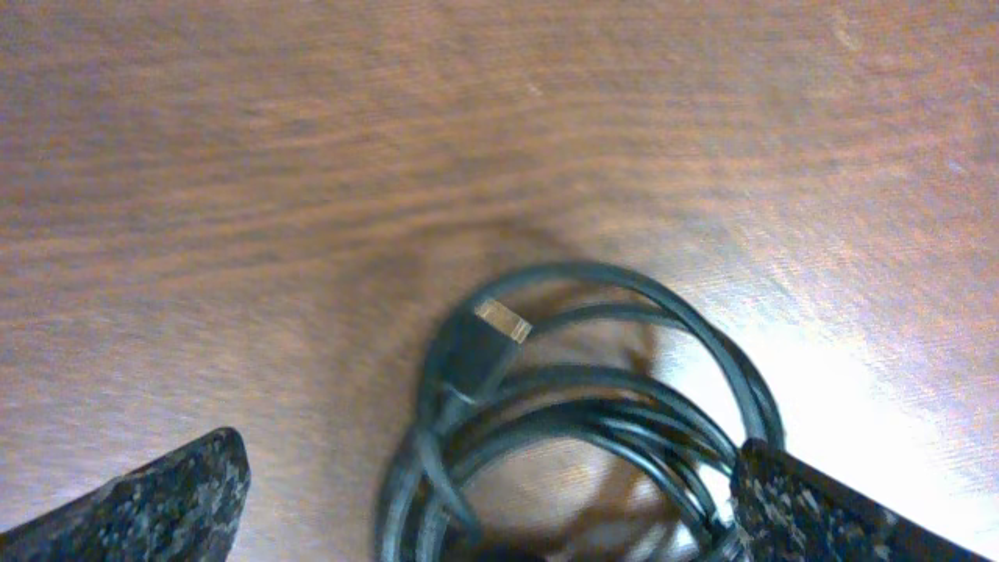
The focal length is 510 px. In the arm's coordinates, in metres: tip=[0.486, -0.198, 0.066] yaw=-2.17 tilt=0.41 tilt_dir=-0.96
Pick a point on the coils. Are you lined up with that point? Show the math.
Coils: at (578, 409)
Where the gripper would land: (467, 376)
Error right in the picture ≈ 0.037 m
Error up in the picture ≈ -0.013 m
Picture right, in the arm's axes = (cos(yaw), sin(yaw)) = (cos(-2.17), sin(-2.17)) = (-0.564, -0.826)
Picture up, in the arm's axes = (-sin(yaw), cos(yaw)) = (0.826, -0.564)
Move = error right · picture right + error up · picture up = 0.037 · (-0.564, -0.826) + (-0.013) · (0.826, -0.564) = (-0.032, -0.023) m
New position = tip + move = (0.486, -0.198) + (-0.032, -0.023) = (0.454, -0.221) m
Length of the move = √((-0.032)² + (-0.023)²) = 0.039 m
Lined up (within 0.02 m)? 0.039 ≥ 0.02, so no
